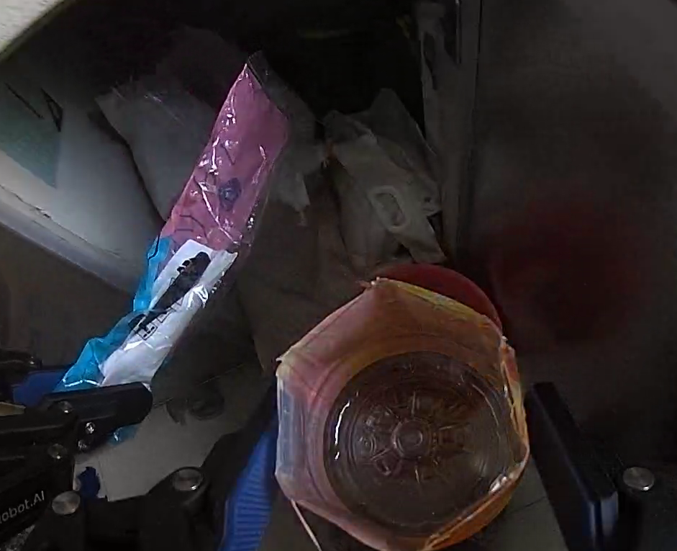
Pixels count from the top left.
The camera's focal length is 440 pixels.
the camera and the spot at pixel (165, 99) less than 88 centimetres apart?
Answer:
Yes
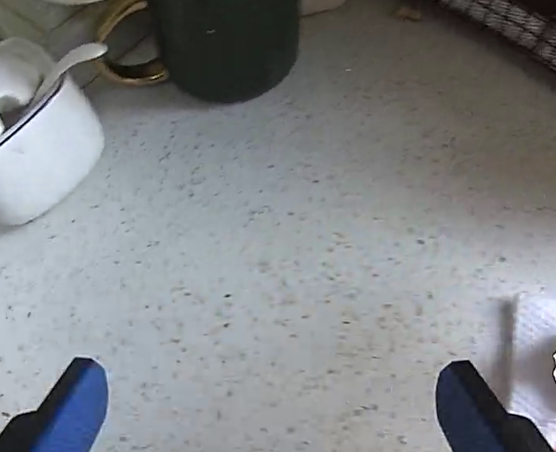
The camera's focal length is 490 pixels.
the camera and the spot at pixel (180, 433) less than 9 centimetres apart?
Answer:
No
